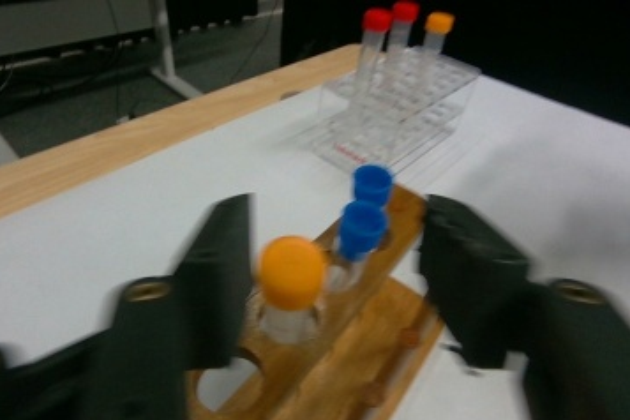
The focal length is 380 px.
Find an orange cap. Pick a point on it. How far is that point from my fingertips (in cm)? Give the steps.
Where the fingertips would meet: pixel (334, 237), depth: about 11.4 cm
Orange cap: pixel (292, 258), depth: about 11.2 cm
Forward = object depth - fingertip depth = 11.2 - 11.4 = -0.2 cm
Right of the fingertips: about -1.2 cm
Down from the fingertips: about 0.6 cm
Distance = sqrt(forward^2 + right^2 + down^2) = sqrt((-0.2)^2 + (-1.2)^2 + 0.6^2) = 1.4 cm
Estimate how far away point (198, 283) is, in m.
0.08
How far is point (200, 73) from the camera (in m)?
1.92
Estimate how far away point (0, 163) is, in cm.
122.0
